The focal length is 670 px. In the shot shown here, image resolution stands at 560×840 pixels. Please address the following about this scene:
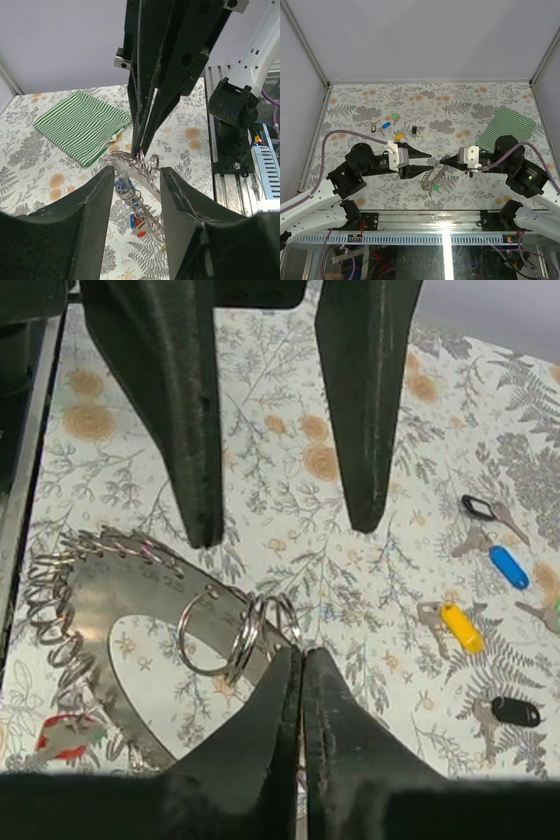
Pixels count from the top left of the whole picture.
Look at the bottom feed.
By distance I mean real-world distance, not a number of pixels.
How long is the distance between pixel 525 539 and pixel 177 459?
56.5cm

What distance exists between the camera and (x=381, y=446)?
0.469 ft

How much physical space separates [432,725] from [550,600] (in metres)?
0.20

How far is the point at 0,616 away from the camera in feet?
1.41

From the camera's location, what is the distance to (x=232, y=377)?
2.001 ft

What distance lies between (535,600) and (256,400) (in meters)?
0.32

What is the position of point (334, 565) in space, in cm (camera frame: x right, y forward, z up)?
(4.5, 54.1, -0.4)

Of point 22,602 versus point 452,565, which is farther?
point 452,565

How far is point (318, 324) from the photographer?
0.564 feet

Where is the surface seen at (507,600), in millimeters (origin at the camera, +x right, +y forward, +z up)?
(205, 589, -37)

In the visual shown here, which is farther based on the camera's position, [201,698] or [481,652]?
[481,652]

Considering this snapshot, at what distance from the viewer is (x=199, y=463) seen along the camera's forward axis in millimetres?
133

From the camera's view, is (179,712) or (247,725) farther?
(179,712)

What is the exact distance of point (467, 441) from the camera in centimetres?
68.4

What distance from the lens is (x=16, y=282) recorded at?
40.4 cm

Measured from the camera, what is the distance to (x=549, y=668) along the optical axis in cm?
56.6

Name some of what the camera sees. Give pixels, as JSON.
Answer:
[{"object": "small split rings", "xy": [235, 630]}]

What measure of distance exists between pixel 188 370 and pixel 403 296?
0.158 feet
